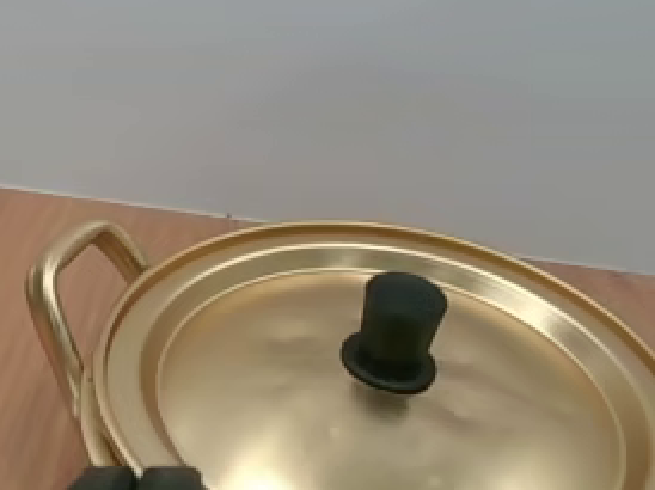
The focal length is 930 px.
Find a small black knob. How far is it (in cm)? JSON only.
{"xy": [386, 357], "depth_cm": 24.5}
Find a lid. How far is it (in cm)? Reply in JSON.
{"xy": [433, 443], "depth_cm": 23.7}
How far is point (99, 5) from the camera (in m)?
0.45
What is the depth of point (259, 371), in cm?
25.8
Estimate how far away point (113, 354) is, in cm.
25.6
